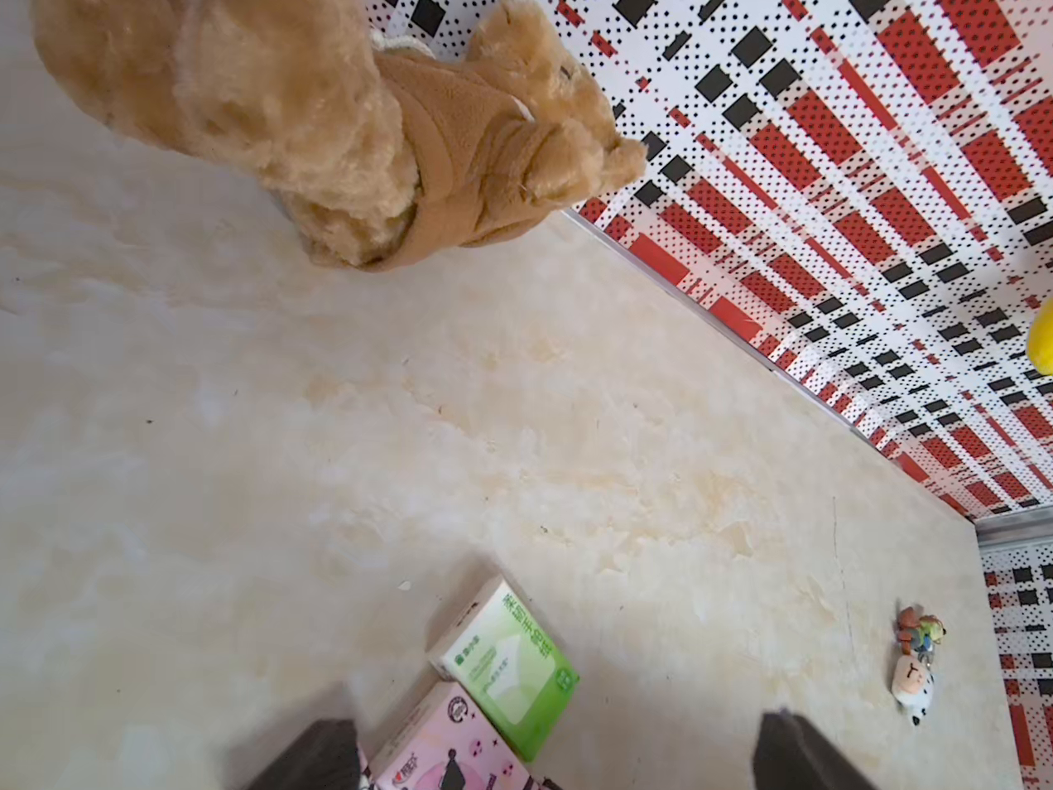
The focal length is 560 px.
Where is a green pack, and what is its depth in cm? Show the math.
Location: (494, 651)
Opposite edges: (461, 614), (558, 717)
Span in the image = √((558 − 461)² + (717 − 614)²) = 141 px
Actual span ≈ 7.6 cm
Distance = focal length × actual span ÷ span in the image = 560 × 7.6 ÷ 141 = 30.2 cm
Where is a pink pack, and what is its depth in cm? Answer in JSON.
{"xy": [450, 775], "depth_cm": 26.4}
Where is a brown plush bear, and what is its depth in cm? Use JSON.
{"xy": [411, 154], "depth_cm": 26.6}
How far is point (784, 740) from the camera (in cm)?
8.6
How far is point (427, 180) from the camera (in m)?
0.273
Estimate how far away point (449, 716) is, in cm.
27.2
